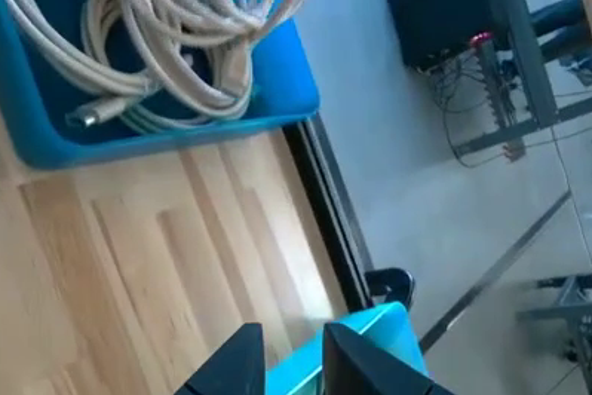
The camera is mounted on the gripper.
Moving straight along its axis, the tool tip reaches the level of the blue bin at pixel <34, 94> after 17 cm.
The left-right offset of the blue bin at pixel <34, 94> with respect to the end effector is 13 cm to the left.
In the tool frame, the blue bin at pixel <34, 94>'s up/down displacement from the approach line is 5 cm up.
